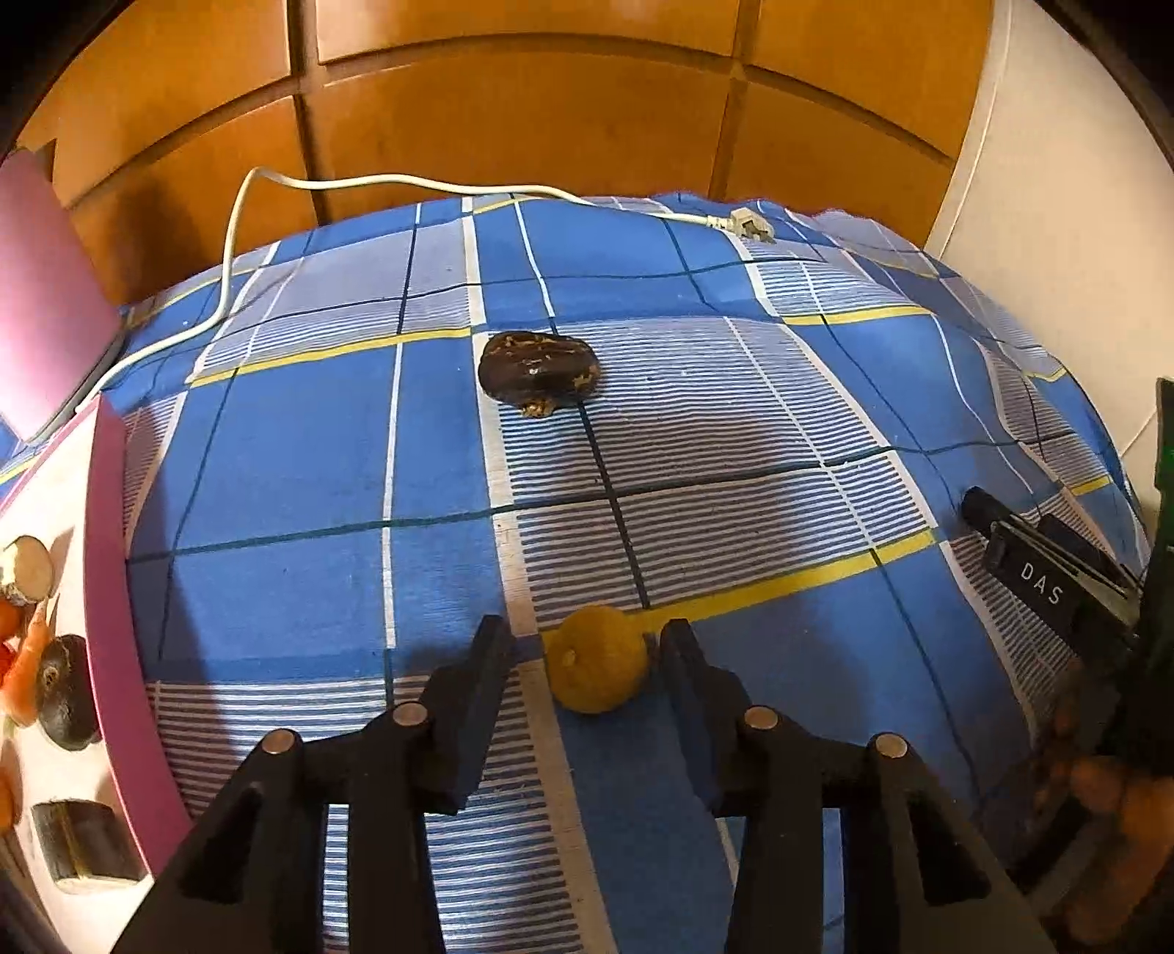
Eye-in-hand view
Judging by the image, which way, down or up, should the small round yellow-brown fruit at pixel (596, 657) go to reach the dark wrinkled fruit at pixel (536, 372)?
Up.
Is the small round yellow-brown fruit at pixel (596, 657) narrower than 0.01 m or not? Reply YES or NO.
NO.
Suppose the fingers open to 0.1 m. Is the dark wrinkled fruit at pixel (536, 372) too wide to slip between them? Reply YES or NO.
NO.
